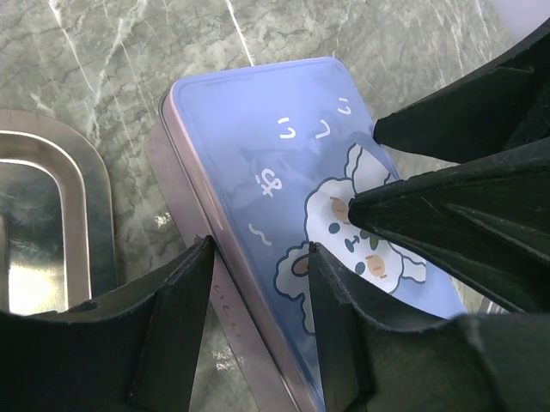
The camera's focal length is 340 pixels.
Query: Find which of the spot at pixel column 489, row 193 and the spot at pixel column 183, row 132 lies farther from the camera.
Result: the spot at pixel column 183, row 132
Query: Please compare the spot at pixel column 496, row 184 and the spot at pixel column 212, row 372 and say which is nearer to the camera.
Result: the spot at pixel column 496, row 184
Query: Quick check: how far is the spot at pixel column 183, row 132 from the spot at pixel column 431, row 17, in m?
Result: approx. 0.363 m
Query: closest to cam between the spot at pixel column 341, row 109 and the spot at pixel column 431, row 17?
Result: the spot at pixel column 341, row 109
